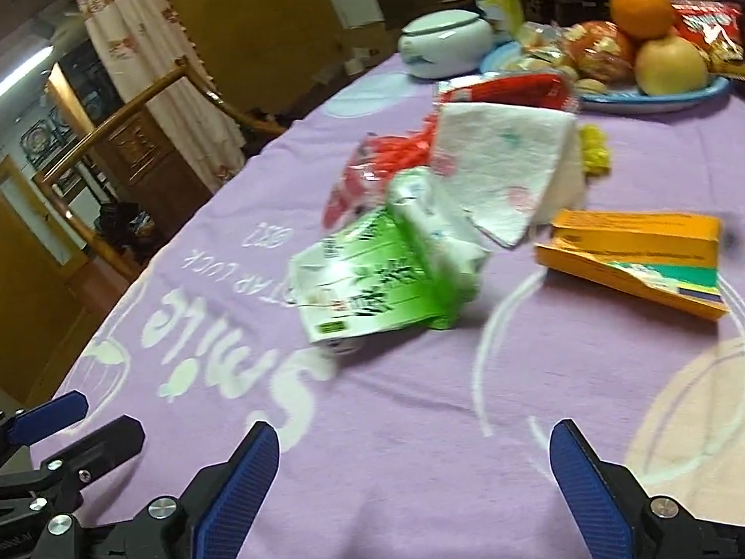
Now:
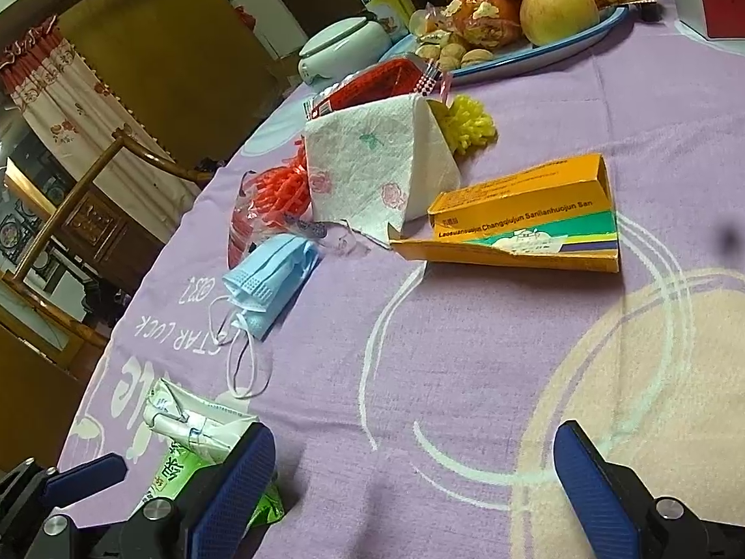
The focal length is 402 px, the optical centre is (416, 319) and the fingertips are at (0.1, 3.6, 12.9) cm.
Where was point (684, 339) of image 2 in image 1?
out of view
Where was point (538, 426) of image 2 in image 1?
[643, 437]
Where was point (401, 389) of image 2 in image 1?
[519, 384]
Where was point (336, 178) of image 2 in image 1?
[461, 166]
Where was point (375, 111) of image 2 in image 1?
[527, 115]
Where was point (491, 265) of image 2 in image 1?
[610, 287]
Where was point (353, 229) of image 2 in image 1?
[470, 218]
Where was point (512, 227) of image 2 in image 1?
[630, 260]
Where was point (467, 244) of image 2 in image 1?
[604, 265]
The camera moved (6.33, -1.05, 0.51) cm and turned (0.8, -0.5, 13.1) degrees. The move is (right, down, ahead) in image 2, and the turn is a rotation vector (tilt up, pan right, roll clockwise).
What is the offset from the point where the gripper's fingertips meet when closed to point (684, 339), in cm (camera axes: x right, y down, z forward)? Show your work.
Same point in image 1: out of view, so can't triangulate
Depth by eye ≈ 13.1 cm
Right of the camera ≈ 10.4 cm
Down from the camera ≈ 0.8 cm
Offset = (right, down, depth) − fingertips = (10.4, 0.8, 13.1) − (0.1, 3.6, 12.9) = (10.3, -2.8, 0.2) cm
Between the fingers? no
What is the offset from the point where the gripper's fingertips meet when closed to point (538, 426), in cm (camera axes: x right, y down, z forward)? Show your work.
Same point in image 1: (643, 437)
Lens distortion: too large to triangulate
Depth by eye ≈ 14.2 cm
Right of the camera ≈ 4.6 cm
Down from the camera ≈ 4.0 cm
Offset = (right, down, depth) − fingertips = (4.6, 4.0, 14.2) − (0.1, 3.6, 12.9) = (4.5, 0.4, 1.3) cm
Between the fingers? maybe
